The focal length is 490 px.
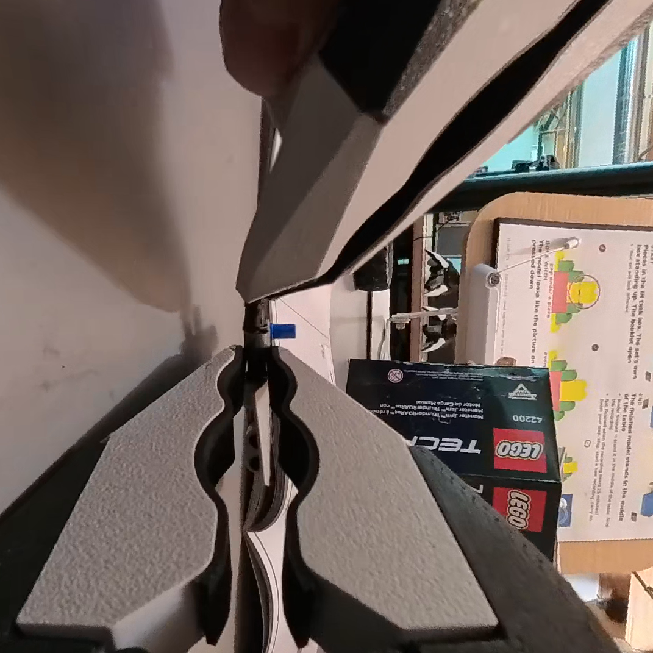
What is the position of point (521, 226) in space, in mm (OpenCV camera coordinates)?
(158, -79, 461)

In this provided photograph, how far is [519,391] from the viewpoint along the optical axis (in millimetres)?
361

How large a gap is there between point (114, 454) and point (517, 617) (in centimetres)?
6.9

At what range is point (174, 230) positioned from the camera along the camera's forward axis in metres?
0.13

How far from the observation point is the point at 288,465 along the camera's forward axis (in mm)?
104

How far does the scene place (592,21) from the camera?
0.320 feet

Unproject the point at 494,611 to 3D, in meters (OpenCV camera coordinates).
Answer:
(0.022, 0.038, 0.065)

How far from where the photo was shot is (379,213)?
0.397ft

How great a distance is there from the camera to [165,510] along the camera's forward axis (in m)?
0.07

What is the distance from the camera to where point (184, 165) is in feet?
0.45

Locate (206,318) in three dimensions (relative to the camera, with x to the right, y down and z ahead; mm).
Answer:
(-38, -2, 148)

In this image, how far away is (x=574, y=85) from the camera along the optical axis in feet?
0.40

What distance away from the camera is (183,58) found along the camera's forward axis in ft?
0.46
